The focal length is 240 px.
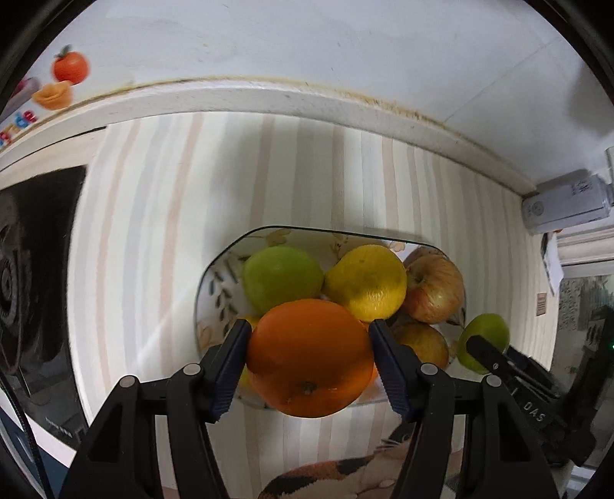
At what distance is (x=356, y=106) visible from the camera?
21.0 cm

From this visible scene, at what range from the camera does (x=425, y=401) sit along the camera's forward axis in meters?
0.060

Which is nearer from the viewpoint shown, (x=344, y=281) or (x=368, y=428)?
(x=344, y=281)

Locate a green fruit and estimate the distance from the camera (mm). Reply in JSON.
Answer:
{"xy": [282, 278], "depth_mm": 158}

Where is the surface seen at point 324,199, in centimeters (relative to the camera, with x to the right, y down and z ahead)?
(1.5, -6.1, 23.1)

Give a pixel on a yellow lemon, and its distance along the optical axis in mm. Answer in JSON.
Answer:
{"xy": [367, 282], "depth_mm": 162}

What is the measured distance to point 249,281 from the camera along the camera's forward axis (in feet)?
0.526

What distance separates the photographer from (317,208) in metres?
0.229

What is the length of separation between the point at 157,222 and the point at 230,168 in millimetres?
90

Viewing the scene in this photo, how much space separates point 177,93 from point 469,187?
1.324 ft

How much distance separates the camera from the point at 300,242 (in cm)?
19.9

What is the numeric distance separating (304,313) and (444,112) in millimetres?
280

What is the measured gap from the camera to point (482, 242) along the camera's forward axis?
0.922ft

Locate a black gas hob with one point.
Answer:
(34, 276)

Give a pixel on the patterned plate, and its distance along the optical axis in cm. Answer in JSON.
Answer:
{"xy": [215, 284], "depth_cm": 18.0}

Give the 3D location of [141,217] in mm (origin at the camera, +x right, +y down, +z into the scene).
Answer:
(-167, -44, 189)

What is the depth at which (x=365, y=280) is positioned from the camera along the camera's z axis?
0.534 ft

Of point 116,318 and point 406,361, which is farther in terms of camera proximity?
point 116,318

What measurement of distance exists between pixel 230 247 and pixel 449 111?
0.935ft

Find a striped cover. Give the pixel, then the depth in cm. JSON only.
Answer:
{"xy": [161, 215], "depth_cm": 19.4}

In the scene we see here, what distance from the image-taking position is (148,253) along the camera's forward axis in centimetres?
18.8

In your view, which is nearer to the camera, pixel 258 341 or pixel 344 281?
pixel 258 341
